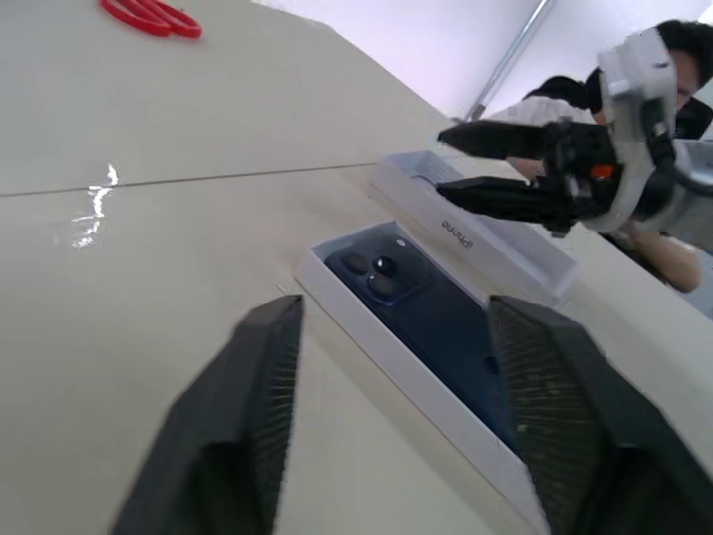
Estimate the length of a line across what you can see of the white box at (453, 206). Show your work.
Actual size ≈ 19.3 cm
Endpoints: (390, 156), (566, 296)
Size in the image = √((566 − 390)² + (296 − 156)²) = 225 px
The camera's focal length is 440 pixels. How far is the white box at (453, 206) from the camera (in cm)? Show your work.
Depth = focal length × actual size ÷ size in the image = 440 × 19.3 ÷ 225 = 37.7 cm
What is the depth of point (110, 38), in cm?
35.7
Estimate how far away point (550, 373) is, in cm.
7.3
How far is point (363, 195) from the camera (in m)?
0.371
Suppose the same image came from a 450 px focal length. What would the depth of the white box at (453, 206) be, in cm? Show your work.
Depth = focal length × actual size ÷ size in the image = 450 × 19.3 ÷ 225 = 38.6 cm
